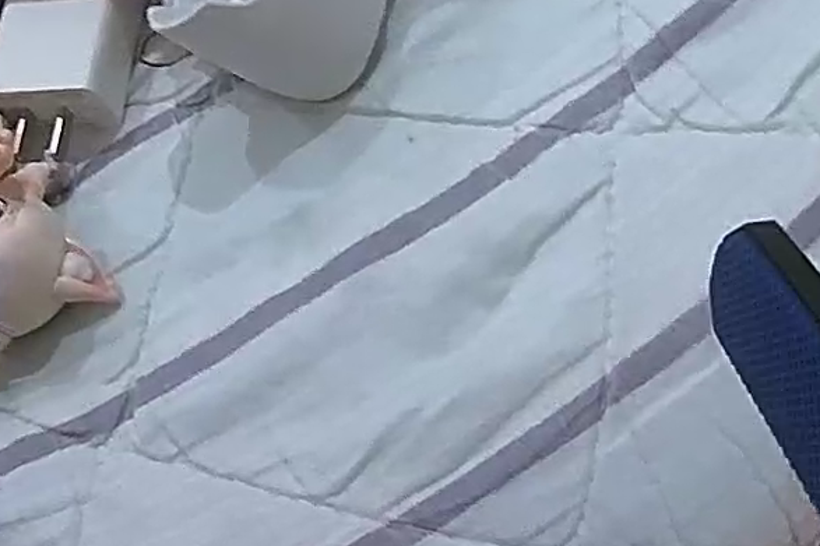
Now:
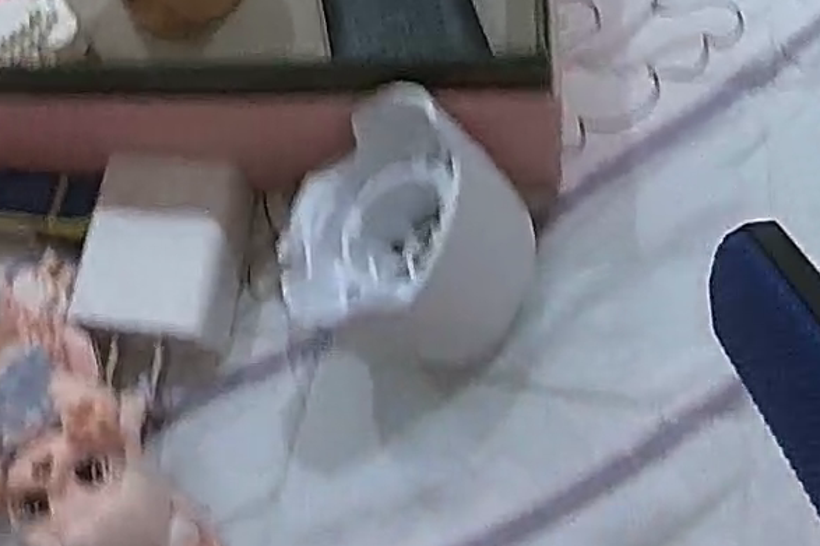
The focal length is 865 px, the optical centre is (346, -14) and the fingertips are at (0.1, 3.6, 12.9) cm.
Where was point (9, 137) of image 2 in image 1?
out of view
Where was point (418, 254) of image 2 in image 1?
out of view
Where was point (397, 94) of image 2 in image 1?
out of view
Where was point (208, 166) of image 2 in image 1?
out of view
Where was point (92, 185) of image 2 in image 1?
out of view
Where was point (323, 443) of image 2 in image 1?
[206, 185]
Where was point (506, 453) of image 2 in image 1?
[372, 169]
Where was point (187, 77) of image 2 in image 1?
out of view
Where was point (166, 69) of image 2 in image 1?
out of view
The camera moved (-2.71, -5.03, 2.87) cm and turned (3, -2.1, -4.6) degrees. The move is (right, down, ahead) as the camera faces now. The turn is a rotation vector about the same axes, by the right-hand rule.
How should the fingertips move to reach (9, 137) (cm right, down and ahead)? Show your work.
Match in image 1: out of view, so can't triangulate
Depth ≈ 23.2 cm
Right of the camera ≈ -9.7 cm
Down from the camera ≈ 4.3 cm
Offset = (right, down, depth) - fingertips = (-9.7, 4.3, 23.2) - (0.1, 3.6, 12.9) = (-9.8, 0.7, 10.3) cm
Would the fingertips close on that exact spot? no
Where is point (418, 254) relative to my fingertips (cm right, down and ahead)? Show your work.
Match in image 1: out of view, so can't triangulate
Depth ≈ 18.9 cm
Right of the camera ≈ 1.6 cm
Down from the camera ≈ 6.1 cm
Offset = (right, down, depth) - fingertips = (1.6, 6.1, 18.9) - (0.1, 3.6, 12.9) = (1.5, 2.5, 6.0) cm
Would the fingertips close on that exact spot? no
